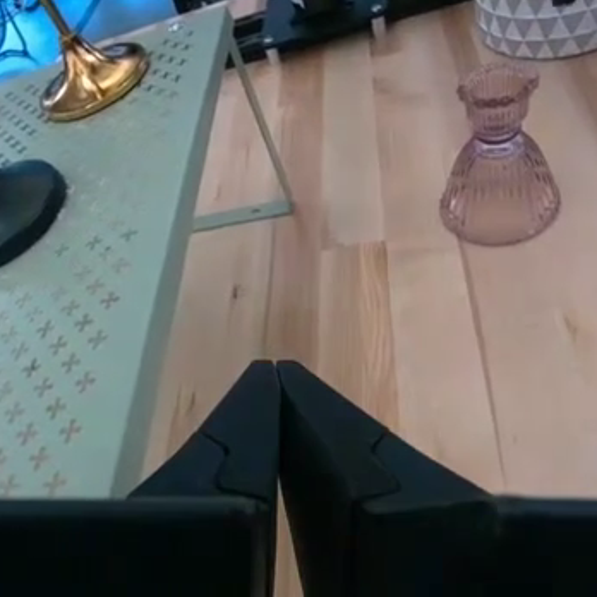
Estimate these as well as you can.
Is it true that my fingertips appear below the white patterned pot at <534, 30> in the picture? Yes.
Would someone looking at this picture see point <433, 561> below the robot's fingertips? Yes.
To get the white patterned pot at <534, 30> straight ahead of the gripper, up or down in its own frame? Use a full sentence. To aim directly at the white patterned pot at <534, 30>, the end effector must shift, in its own frame, up.
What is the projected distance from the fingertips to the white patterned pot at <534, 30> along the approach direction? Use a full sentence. To be level with the white patterned pot at <534, 30>, the gripper must still advance 0.364 metres.
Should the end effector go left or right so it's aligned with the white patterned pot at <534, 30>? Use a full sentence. In this image, the white patterned pot at <534, 30> sits on the gripper's right.
